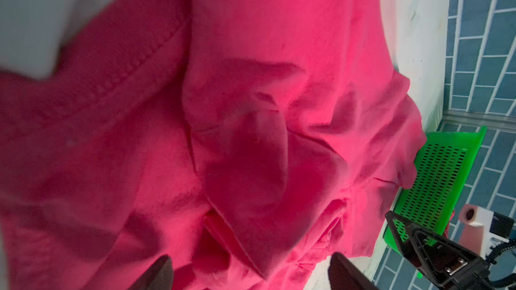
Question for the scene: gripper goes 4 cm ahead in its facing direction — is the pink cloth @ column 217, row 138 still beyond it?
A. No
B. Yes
A. No
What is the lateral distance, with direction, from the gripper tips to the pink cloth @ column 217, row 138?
1.4 cm to the left
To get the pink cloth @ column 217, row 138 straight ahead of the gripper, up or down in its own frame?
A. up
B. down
A. up
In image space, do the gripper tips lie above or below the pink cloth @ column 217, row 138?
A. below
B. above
A. below
